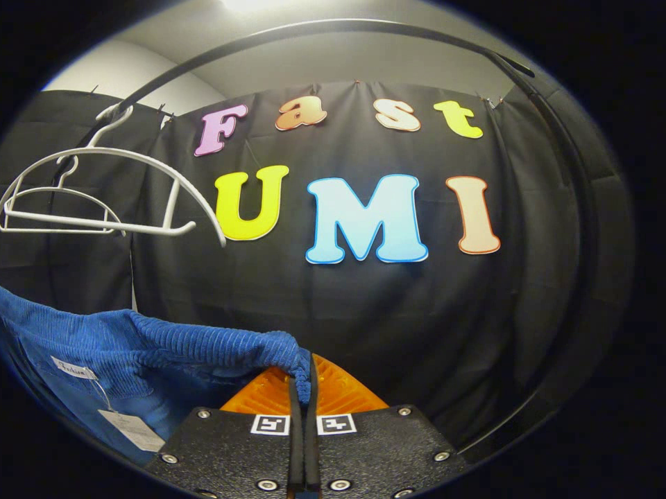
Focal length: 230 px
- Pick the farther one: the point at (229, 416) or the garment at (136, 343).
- the garment at (136, 343)
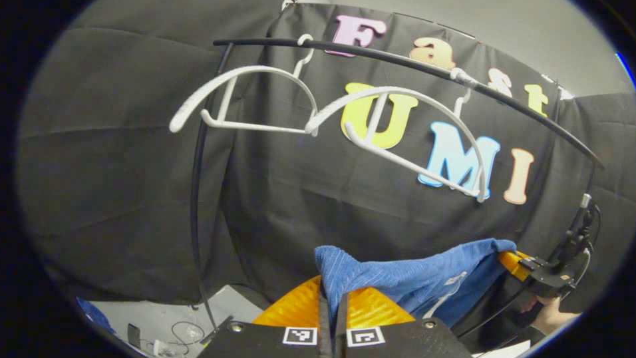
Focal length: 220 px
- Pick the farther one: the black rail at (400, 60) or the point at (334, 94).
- the point at (334, 94)
